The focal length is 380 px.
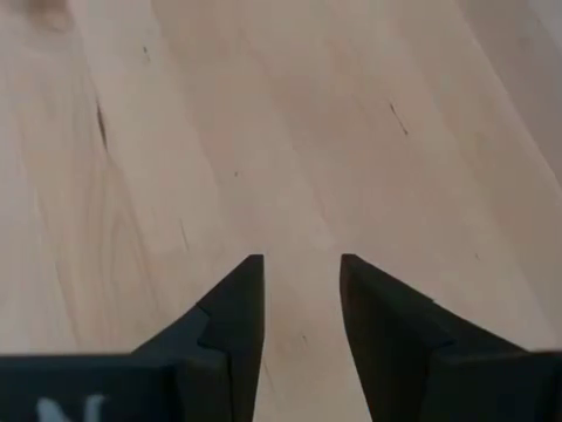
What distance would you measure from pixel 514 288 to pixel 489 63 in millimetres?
140

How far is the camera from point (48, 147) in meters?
0.204

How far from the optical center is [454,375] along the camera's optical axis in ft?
0.182

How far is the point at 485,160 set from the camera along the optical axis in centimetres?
22.6

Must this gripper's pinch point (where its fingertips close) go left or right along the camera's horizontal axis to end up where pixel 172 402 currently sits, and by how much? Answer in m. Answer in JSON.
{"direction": "left", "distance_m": 0.018}

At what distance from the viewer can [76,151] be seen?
0.672ft

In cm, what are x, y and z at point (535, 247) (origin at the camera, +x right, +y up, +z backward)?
(14.3, -2.1, -21.6)

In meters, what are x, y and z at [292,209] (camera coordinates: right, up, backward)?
(0.006, 0.001, -0.208)

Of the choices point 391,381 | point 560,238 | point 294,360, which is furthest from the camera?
point 560,238

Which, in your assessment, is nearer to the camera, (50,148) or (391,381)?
(391,381)

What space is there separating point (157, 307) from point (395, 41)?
0.693ft

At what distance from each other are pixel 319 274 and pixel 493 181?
11.8 cm

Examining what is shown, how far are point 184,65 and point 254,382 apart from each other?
193 millimetres

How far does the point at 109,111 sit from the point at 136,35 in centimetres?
5.2

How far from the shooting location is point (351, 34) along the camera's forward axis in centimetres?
23.8

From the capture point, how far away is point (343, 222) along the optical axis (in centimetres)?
20.9

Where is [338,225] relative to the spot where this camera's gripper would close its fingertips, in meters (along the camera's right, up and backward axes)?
(0.024, 0.011, -0.099)

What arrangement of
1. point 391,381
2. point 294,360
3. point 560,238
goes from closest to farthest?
point 391,381 < point 294,360 < point 560,238

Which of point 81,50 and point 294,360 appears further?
point 81,50

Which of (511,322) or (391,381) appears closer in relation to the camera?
(391,381)

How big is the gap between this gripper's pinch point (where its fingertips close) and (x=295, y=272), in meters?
0.092

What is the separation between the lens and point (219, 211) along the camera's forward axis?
8.03 inches

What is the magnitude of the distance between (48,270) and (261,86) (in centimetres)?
15.3

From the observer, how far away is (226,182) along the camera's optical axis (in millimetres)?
208

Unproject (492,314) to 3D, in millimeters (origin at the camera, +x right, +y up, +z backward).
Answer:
(113, -55, -204)

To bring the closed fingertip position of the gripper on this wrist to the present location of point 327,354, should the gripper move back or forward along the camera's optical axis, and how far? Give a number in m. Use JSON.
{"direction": "forward", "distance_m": 0.082}

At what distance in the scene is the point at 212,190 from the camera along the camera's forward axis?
20.6cm
